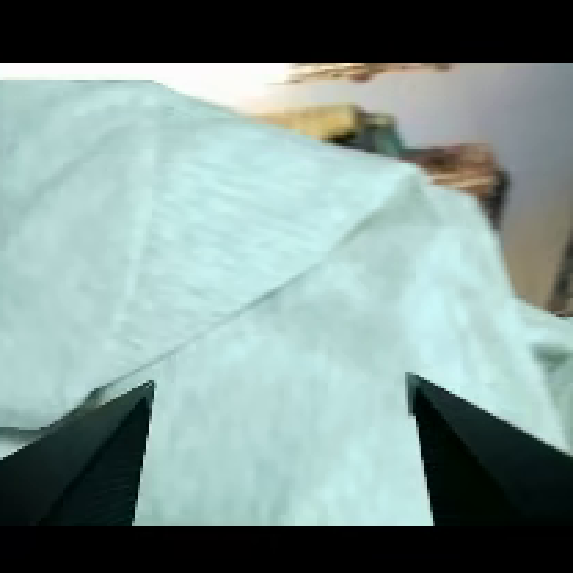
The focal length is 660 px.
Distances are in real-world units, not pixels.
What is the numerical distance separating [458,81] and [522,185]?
0.07 m

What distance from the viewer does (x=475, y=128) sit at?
0.39 meters

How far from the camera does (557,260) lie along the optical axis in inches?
15.72

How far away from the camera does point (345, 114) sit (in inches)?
14.06

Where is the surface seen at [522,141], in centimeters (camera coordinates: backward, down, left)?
(-39.9, -8.6, -13.9)

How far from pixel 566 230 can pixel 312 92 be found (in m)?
0.18

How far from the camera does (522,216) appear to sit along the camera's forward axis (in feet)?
1.28

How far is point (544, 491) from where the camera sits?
0.269 ft

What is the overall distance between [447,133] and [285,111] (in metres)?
0.10

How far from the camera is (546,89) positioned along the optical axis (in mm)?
411

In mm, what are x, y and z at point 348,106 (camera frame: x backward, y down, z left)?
(-358, -97, -33)

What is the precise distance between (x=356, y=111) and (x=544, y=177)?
0.13 metres

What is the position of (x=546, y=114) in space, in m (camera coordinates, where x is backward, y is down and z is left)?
(-0.409, -0.104, -0.157)

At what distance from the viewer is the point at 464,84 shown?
38.7cm

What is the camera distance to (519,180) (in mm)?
394

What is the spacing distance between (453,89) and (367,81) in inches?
2.15

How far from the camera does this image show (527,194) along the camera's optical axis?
39.5 centimetres
